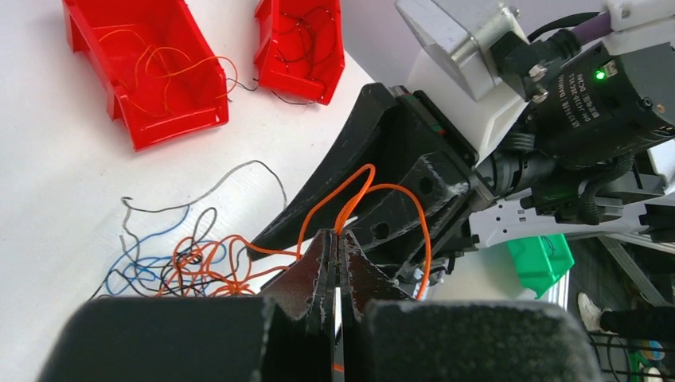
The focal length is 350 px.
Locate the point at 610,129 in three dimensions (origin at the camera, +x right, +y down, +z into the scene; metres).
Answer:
(0.129, -0.033, 0.160)

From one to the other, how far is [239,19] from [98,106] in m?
0.254

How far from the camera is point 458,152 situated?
159 millimetres

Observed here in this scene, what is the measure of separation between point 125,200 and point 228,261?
0.449 feet

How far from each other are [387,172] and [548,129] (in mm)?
89

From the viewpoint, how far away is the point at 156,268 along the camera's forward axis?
385mm

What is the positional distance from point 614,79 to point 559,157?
0.167 ft

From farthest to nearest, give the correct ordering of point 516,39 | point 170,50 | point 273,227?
point 170,50 → point 273,227 → point 516,39

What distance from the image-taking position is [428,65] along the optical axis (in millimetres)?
160

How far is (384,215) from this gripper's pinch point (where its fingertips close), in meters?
0.031

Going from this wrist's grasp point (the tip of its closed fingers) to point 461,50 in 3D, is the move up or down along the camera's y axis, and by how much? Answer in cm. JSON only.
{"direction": "up", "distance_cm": 7.0}

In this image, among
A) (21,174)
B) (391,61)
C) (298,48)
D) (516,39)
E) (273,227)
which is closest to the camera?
(516,39)

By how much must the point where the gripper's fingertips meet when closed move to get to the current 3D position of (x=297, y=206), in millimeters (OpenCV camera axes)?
(-24, -13, 44)

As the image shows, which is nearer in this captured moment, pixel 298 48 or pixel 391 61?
pixel 298 48

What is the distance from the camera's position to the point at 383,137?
176 millimetres

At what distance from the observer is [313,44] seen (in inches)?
22.95

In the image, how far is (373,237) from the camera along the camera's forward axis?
0.172m

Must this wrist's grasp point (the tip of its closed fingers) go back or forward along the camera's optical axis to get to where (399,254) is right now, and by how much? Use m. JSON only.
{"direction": "forward", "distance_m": 0.046}

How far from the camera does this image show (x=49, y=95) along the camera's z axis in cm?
36.9

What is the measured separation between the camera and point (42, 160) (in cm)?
35.2

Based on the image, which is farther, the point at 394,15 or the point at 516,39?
the point at 394,15

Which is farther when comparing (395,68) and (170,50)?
(395,68)

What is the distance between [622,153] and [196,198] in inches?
16.45

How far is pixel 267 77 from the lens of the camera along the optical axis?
1.619ft

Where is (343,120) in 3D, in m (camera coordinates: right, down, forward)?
(0.002, -0.136, 0.603)

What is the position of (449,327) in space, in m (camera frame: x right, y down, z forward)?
(0.009, 0.011, 0.030)
